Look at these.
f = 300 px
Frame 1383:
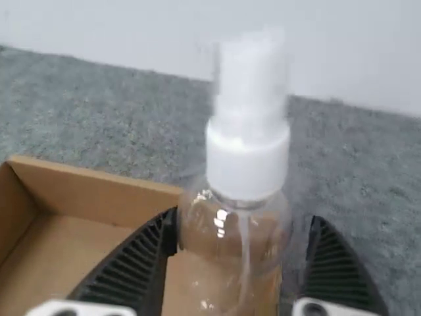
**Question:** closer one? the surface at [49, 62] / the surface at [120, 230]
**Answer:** The nearer one is the surface at [120, 230].

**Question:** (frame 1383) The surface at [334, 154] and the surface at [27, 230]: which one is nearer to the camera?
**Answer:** The surface at [27, 230] is nearer the lens.

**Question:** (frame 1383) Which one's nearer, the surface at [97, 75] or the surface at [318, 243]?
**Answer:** Should be the surface at [318, 243].

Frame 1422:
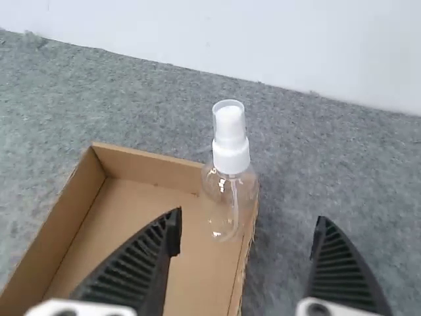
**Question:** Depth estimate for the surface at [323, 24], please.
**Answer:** Its depth is about 31.6 centimeters.

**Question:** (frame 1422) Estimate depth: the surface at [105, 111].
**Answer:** Around 36.4 centimeters.

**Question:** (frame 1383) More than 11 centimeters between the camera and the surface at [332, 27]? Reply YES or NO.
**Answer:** YES

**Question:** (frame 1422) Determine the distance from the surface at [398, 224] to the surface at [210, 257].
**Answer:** My estimate is 18.2 centimeters.

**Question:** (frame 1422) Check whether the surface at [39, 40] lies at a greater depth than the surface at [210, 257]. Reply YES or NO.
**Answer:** YES

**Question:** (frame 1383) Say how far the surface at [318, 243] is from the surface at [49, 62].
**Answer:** Roughly 35.8 centimeters.

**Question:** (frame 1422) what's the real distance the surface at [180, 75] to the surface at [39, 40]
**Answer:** Straight line: 22.8 centimeters.

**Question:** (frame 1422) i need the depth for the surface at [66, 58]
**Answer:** 41.9 centimeters from the camera.

